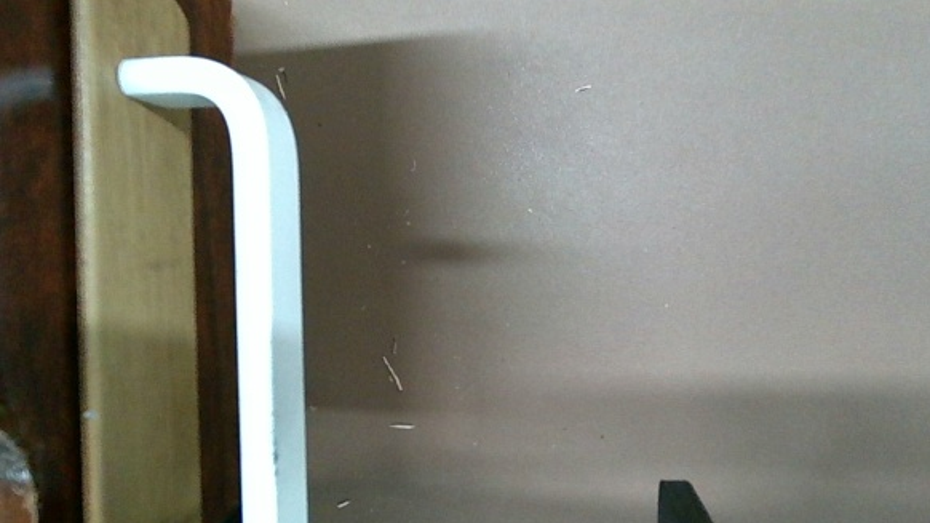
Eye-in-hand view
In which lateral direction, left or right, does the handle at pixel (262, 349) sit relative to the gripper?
left
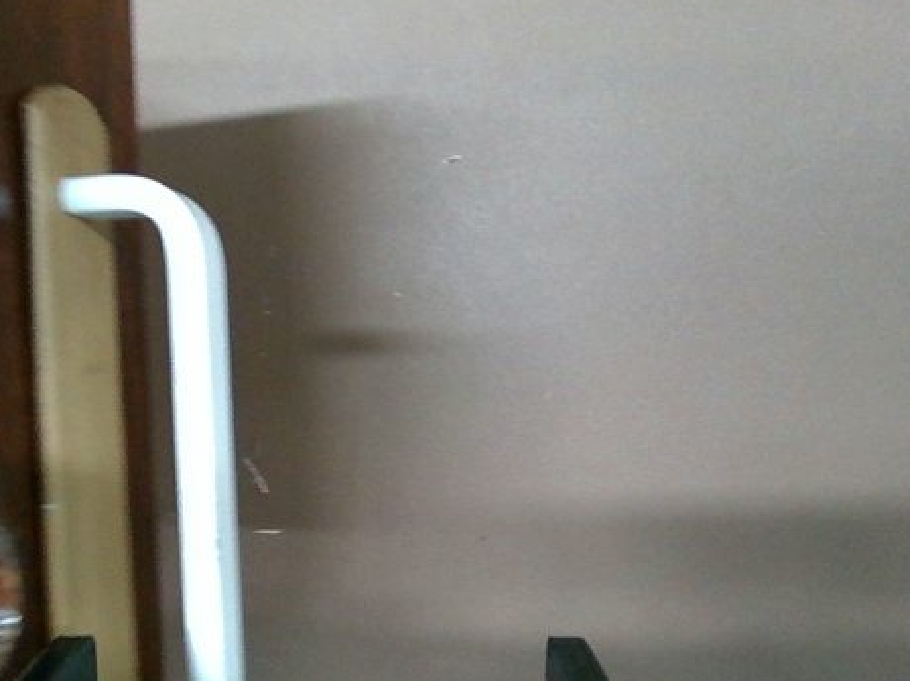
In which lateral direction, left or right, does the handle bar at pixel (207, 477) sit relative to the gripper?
left
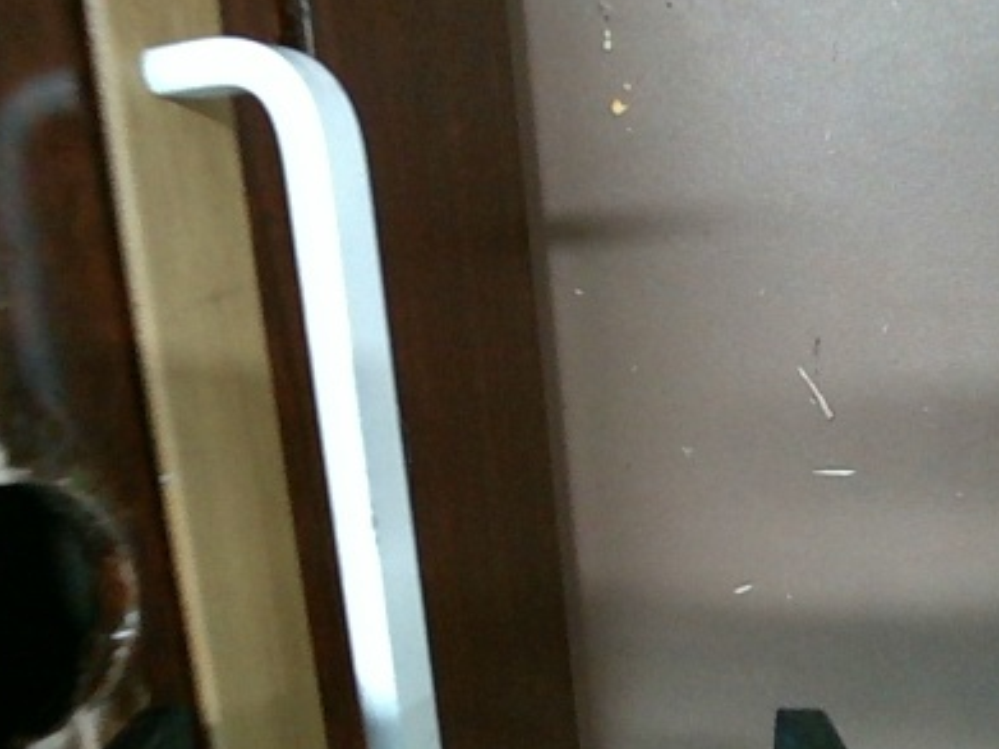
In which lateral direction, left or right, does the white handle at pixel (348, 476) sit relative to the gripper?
left
